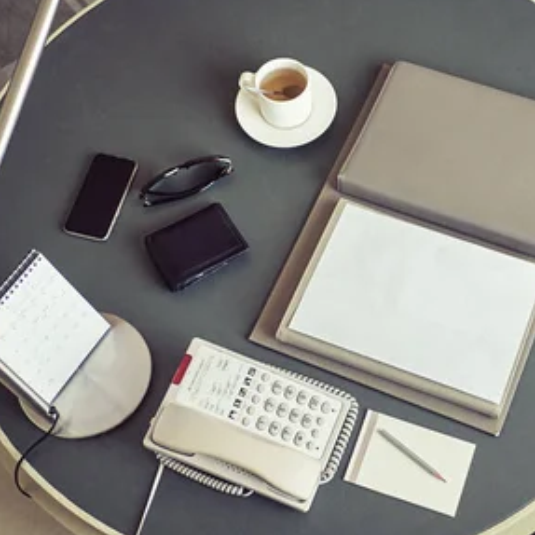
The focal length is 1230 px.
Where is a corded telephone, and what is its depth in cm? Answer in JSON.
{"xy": [250, 425], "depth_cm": 156.6}
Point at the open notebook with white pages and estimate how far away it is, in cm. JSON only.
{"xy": [418, 304], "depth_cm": 169.4}
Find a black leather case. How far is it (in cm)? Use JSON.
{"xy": [194, 246], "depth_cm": 174.0}
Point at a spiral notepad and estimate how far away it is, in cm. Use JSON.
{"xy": [40, 325], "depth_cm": 156.1}
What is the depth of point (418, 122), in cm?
178.2
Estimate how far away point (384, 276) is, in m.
1.712
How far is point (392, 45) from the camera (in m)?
1.917
